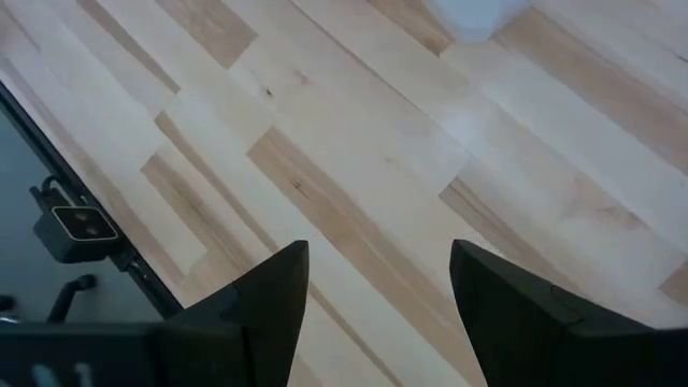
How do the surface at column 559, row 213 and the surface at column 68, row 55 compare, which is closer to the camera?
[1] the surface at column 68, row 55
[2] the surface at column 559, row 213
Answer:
2
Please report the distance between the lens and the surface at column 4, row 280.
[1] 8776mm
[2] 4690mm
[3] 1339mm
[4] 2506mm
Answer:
3
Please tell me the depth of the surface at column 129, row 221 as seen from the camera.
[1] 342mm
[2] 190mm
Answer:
1
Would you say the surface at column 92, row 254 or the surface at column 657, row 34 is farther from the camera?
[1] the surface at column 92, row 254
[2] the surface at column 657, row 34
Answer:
1
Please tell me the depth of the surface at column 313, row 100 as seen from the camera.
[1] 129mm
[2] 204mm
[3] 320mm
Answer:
3
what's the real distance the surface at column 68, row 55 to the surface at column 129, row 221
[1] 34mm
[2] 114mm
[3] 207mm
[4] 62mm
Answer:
3
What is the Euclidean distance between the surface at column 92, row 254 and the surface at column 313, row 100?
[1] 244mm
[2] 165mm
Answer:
1
